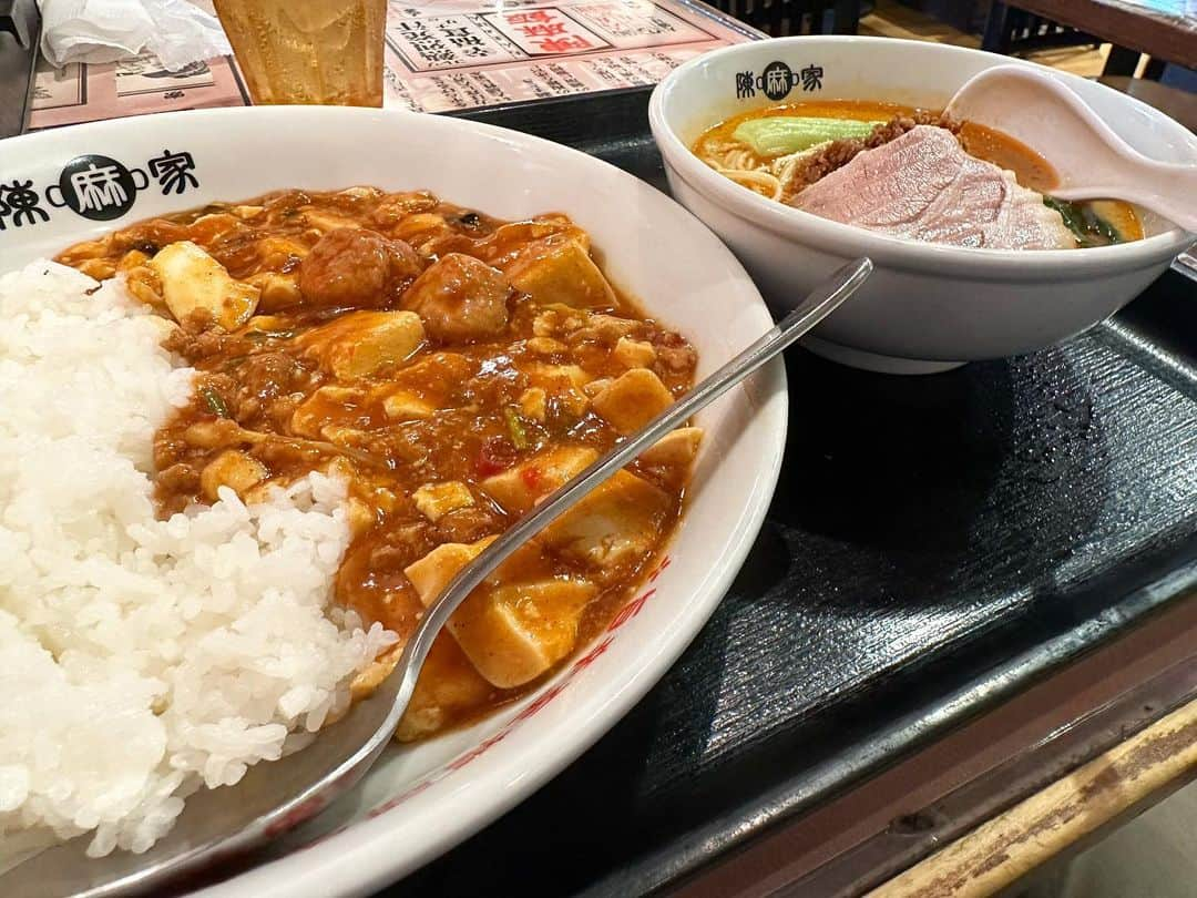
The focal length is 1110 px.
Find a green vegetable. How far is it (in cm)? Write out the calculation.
Position in the image: (796, 133)
Edges: (733, 136), (881, 123)
Apparent size = √((881 - 733)² + (136 - 123)²) = 149 px
Real size ≈ 4.9 cm
Depth = focal length × real size / apparent size = 1110 × 4.9 / 149 = 36.5 cm
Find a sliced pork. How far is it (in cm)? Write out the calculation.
Position in the image: (937, 196)
Edges: (807, 187), (1063, 221)
Apparent size = √((1063 - 807)² + (221 - 187)²) = 258 px
Real size ≈ 7.0 cm
Depth = focal length × real size / apparent size = 1110 × 7.0 / 258 = 30.1 cm
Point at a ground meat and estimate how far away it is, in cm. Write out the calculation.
Position in the image: (856, 148)
Edges: (781, 192), (940, 113)
Apparent size = √((940 - 781)² + (192 - 113)²) = 178 px
Real size ≈ 5.5 cm
Depth = focal length × real size / apparent size = 1110 × 5.5 / 178 = 34.3 cm
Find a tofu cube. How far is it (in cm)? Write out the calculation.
Position in the image: (505, 613)
Edges: (407, 568), (572, 646)
Apparent size = √((572 - 407)² + (646 - 568)²) = 183 px
Real size ≈ 3.8 cm
Depth = focal length × real size / apparent size = 1110 × 3.8 / 183 = 23.0 cm
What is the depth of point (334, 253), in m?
0.313
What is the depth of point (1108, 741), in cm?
23.6
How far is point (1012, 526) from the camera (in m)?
0.271
